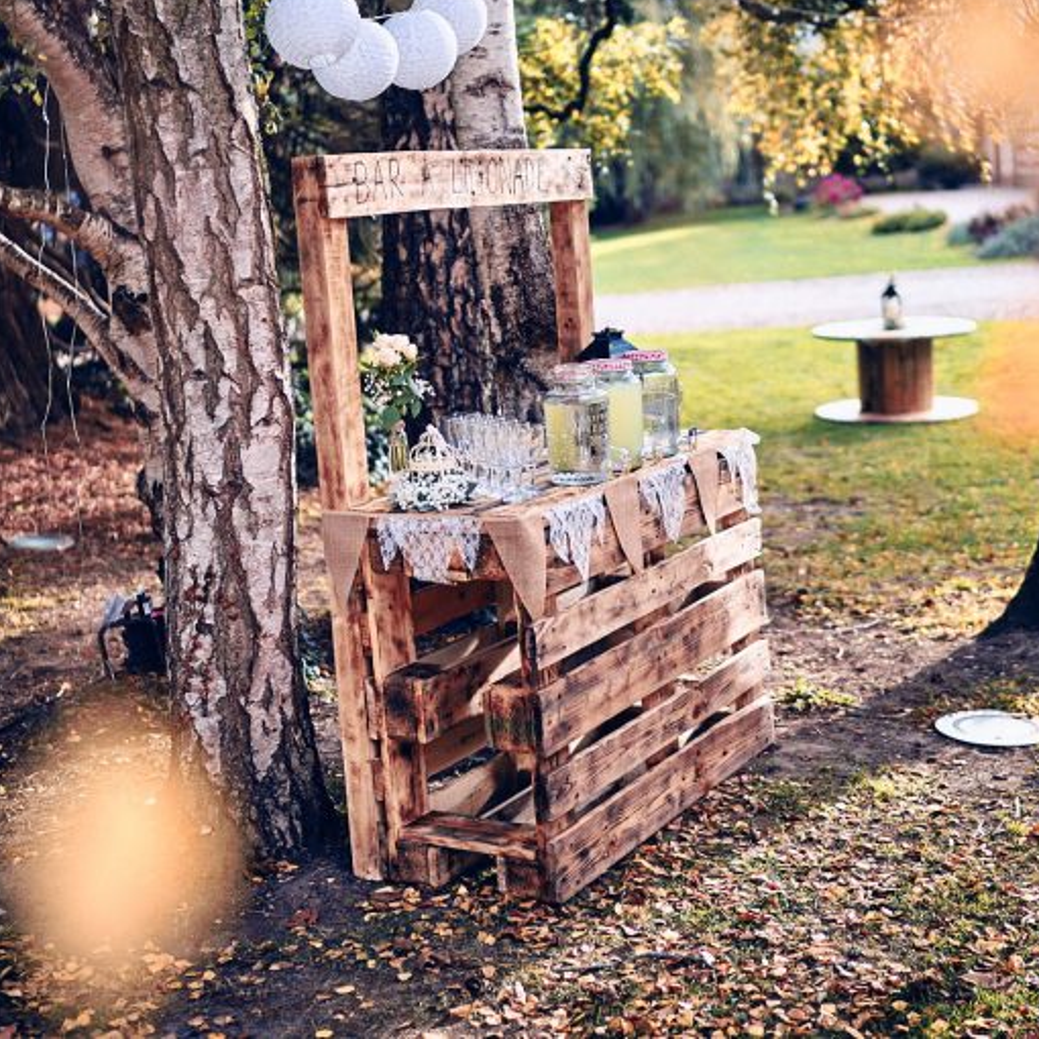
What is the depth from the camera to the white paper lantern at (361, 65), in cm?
499.2
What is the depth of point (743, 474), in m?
5.449
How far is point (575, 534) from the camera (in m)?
4.434
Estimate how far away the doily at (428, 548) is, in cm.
432.4
